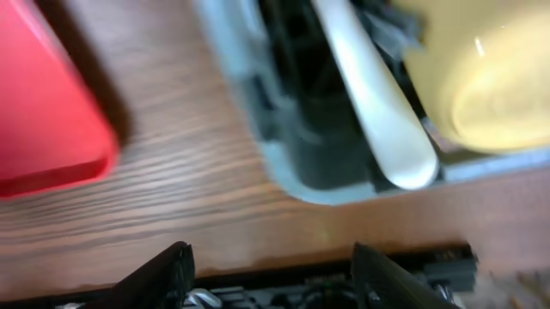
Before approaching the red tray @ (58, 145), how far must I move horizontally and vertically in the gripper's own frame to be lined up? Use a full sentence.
The in-plane displacement from the gripper axis to the red tray @ (58, 145) amounts to 19.7 centimetres to the left and 2.7 centimetres down.
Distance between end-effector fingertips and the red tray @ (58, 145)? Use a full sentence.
From the fingertips, the distance to the red tray @ (58, 145) comes to 25.4 centimetres.
